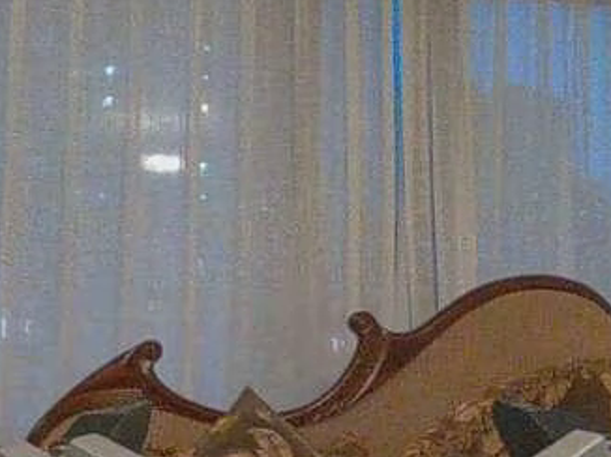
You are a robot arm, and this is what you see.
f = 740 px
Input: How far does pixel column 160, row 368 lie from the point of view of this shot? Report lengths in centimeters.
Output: 248.7
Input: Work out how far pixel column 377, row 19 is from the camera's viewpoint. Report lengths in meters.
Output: 2.745
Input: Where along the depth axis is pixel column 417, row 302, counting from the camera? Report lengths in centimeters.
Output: 269.4
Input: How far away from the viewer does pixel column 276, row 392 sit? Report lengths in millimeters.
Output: 2553
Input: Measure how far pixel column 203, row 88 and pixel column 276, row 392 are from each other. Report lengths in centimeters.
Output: 108.8
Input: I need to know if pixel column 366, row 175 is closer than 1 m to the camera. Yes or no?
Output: No
